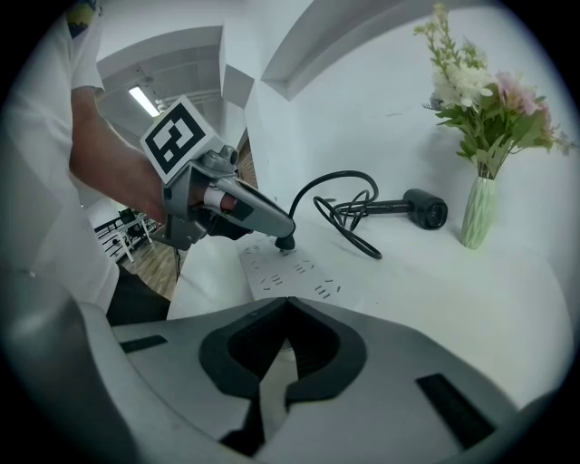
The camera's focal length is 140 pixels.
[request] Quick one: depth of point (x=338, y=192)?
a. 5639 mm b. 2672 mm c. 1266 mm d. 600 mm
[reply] d. 600 mm
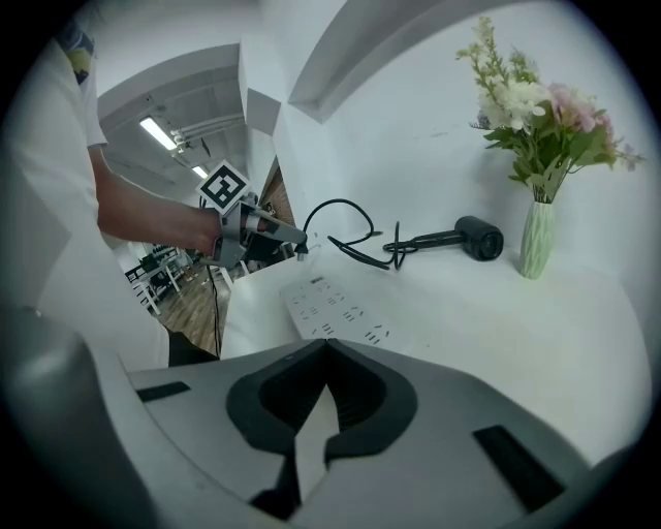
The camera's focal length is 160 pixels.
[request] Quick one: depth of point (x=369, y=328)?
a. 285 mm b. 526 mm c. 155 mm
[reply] c. 155 mm
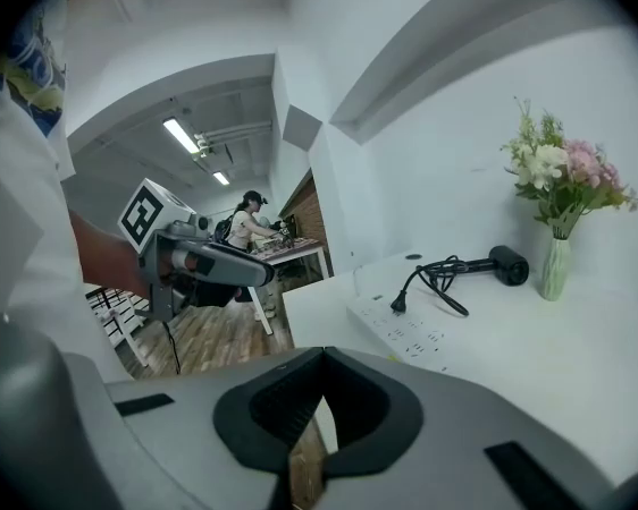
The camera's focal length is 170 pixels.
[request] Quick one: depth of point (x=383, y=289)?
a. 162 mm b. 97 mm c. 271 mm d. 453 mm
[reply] d. 453 mm
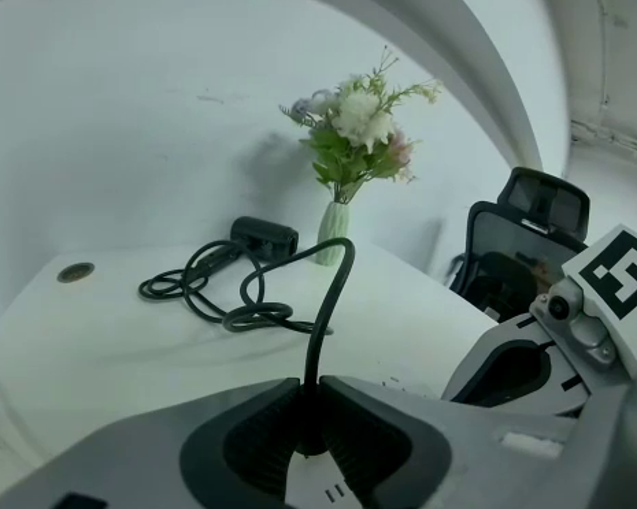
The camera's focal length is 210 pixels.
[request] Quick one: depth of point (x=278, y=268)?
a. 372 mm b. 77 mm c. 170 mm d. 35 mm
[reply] a. 372 mm
